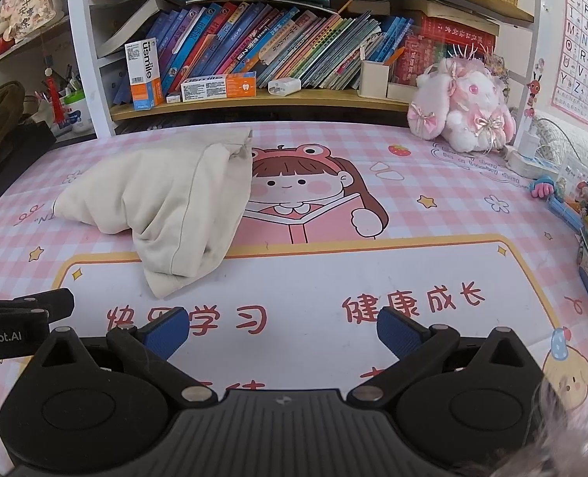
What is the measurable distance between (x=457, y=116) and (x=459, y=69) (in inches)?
3.66

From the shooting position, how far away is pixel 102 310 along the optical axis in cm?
20.7

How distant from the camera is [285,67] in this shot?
51.1 centimetres

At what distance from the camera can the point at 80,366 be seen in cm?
5.3

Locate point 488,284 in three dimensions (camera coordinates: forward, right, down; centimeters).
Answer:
(23.6, 19.0, 4.4)

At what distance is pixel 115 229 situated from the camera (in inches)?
10.03

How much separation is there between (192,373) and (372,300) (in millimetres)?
148

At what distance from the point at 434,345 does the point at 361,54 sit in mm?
584

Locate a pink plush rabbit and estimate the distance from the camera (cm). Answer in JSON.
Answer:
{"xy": [463, 105], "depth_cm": 40.1}

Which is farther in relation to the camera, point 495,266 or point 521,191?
point 521,191

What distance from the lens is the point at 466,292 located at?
231 millimetres

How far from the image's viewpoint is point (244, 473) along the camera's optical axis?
0.035 metres

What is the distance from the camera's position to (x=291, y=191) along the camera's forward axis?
333 millimetres

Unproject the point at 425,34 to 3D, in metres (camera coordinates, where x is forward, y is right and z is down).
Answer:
(0.444, 0.274, -0.416)

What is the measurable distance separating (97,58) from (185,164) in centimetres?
47.0

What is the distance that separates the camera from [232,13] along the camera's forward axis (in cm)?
43.0

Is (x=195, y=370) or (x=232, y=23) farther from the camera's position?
(x=232, y=23)
